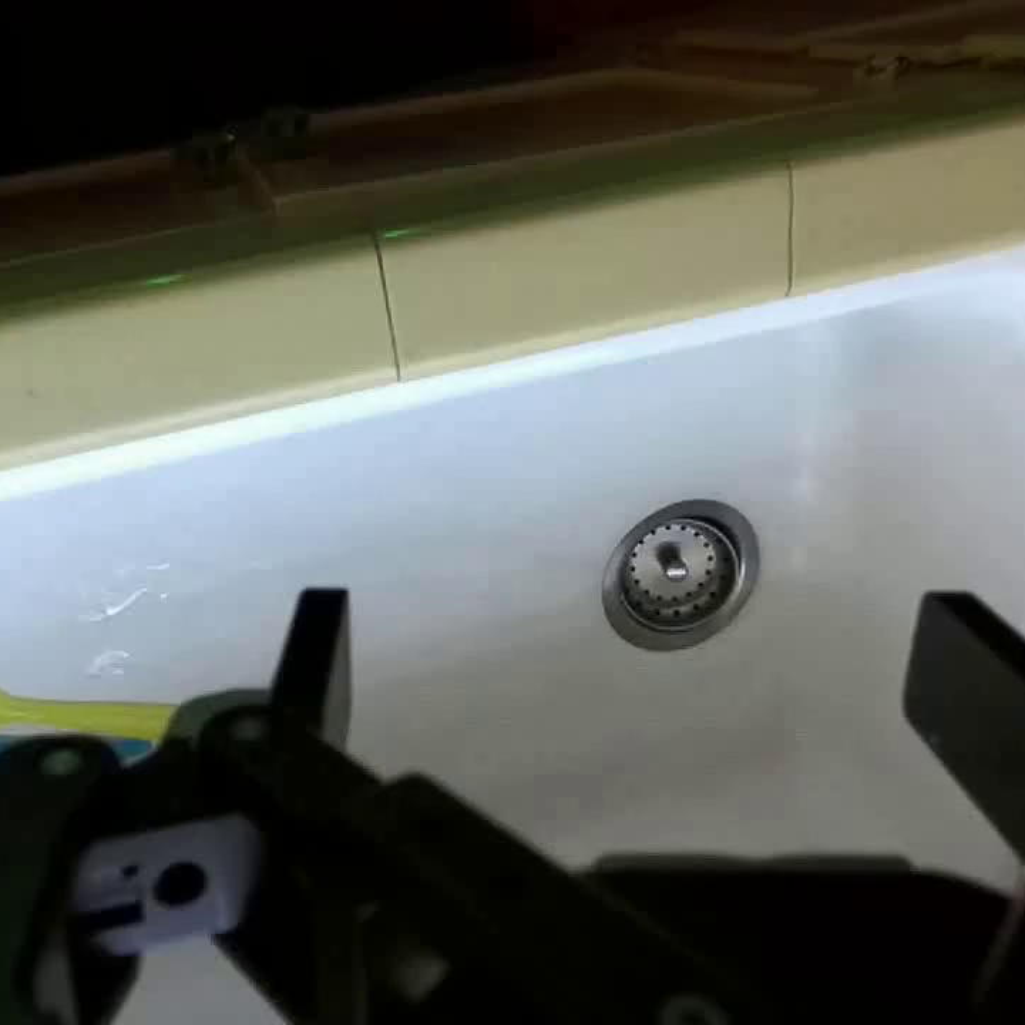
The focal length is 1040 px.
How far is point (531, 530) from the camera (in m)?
0.635
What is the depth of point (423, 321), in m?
0.365
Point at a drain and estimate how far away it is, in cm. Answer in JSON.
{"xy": [682, 560], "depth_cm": 67.4}
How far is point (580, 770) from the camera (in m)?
0.723
